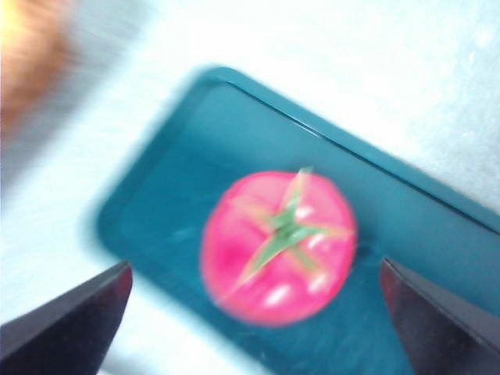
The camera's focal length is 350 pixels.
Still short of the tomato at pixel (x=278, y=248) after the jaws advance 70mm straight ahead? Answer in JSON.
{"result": false}

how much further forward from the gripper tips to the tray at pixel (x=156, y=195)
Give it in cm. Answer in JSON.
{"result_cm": 12.8}

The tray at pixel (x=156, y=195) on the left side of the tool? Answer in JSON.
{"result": true}

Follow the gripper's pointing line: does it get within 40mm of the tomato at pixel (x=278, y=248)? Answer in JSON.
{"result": true}

